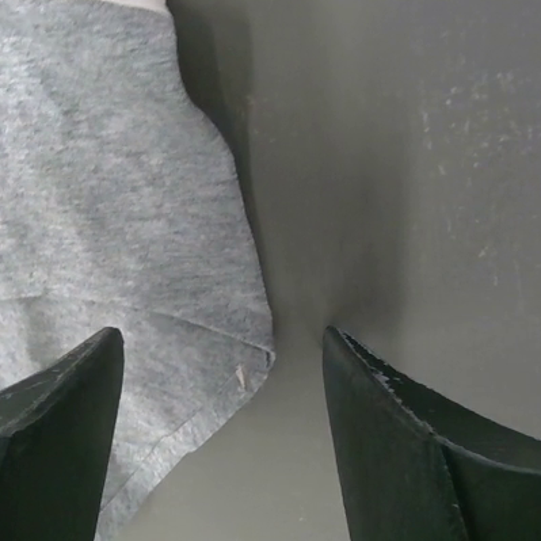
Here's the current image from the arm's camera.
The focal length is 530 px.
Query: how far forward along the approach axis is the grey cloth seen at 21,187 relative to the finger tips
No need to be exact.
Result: 0.04 m
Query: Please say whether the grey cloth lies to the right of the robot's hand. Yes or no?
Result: No
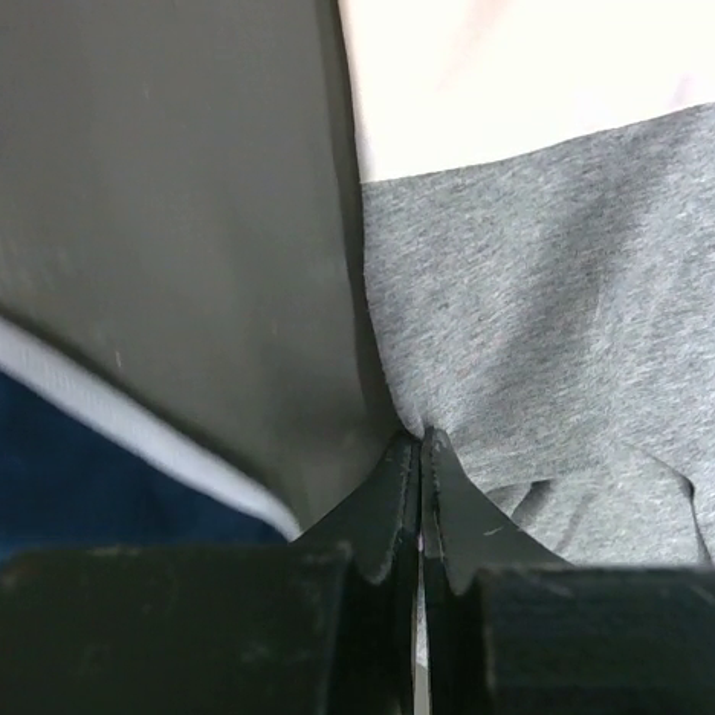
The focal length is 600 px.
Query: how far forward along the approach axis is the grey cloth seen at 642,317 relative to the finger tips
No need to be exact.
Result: 0.04 m
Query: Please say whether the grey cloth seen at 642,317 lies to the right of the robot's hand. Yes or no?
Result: Yes
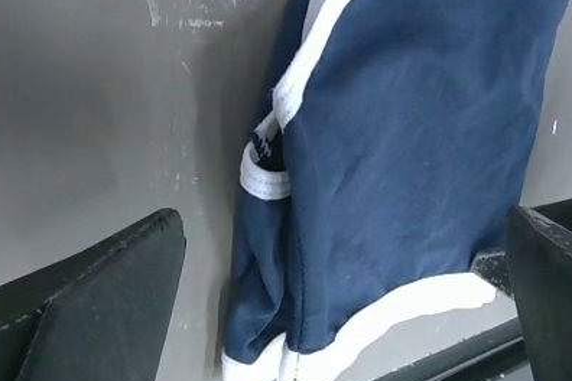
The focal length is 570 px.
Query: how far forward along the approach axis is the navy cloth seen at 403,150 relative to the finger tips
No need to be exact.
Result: 0.05 m
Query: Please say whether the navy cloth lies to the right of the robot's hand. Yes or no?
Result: Yes
